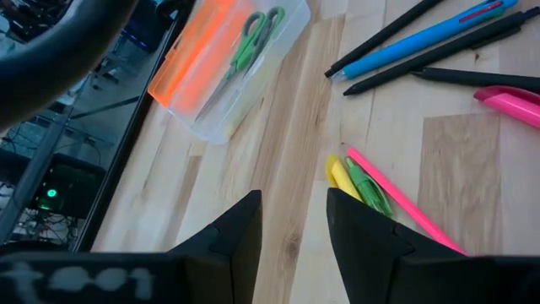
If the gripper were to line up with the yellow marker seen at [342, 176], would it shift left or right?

right

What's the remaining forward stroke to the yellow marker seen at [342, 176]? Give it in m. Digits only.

0.110

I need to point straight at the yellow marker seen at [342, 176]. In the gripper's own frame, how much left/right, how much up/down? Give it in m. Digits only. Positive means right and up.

0.048, -0.038

